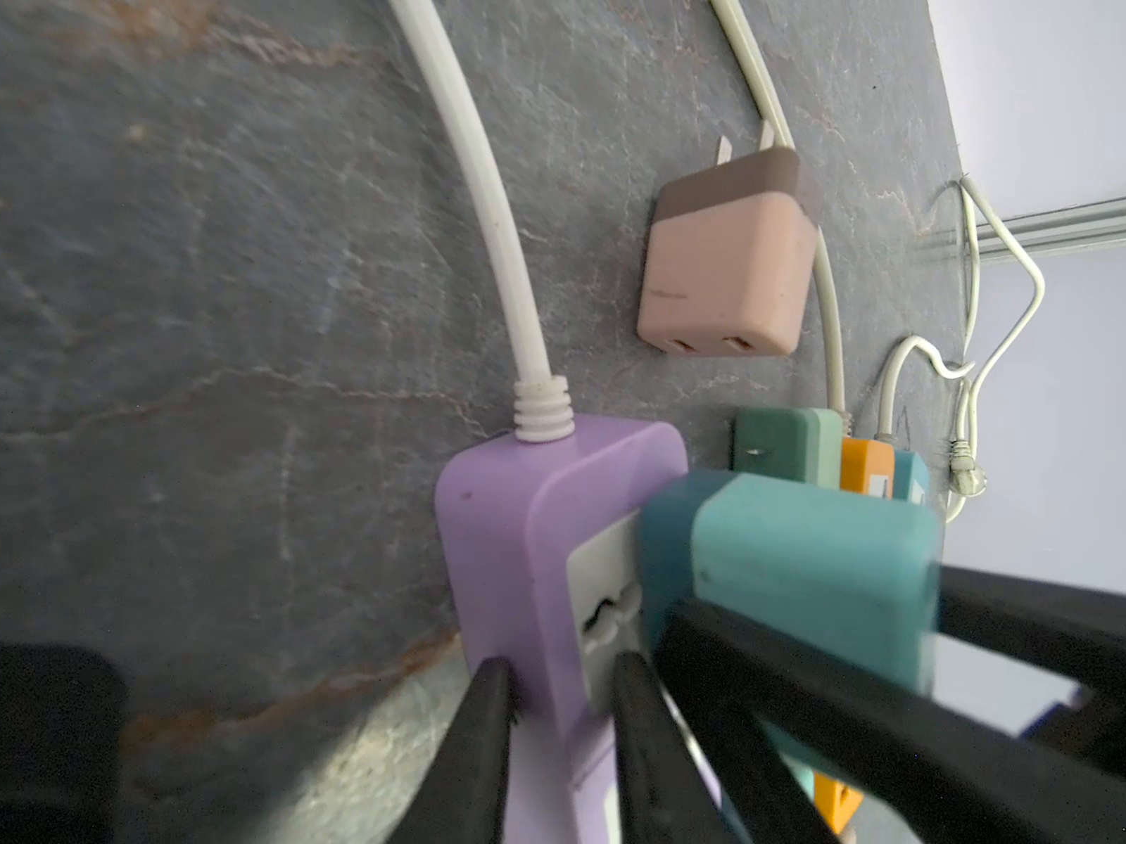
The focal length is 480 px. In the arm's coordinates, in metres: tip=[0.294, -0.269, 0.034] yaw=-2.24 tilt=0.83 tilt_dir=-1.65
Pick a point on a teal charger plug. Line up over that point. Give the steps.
Teal charger plug: pixel (816, 560)
Spot straight below the gripper: (546, 689)
Error right in the image ~ 0.015 m
Error up in the image ~ 0.031 m
Image right, in the arm's axes = (cos(yaw), sin(yaw)) = (cos(-2.24), sin(-2.24)) = (-0.620, -0.784)
Image up, in the arm's axes = (-sin(yaw), cos(yaw)) = (0.784, -0.620)
Move = error right * image right + error up * image up = 0.015 * (-0.620, -0.784) + 0.031 * (0.784, -0.620) = (0.015, -0.031) m
Target = tip + move = (0.294, -0.269) + (0.015, -0.031) = (0.309, -0.300) m
Distance to move = sqrt(0.015**2 + (-0.031)**2) = 0.034 m
Lined up to begin with (within 0.02 m)? 0.034 >= 0.02, so no
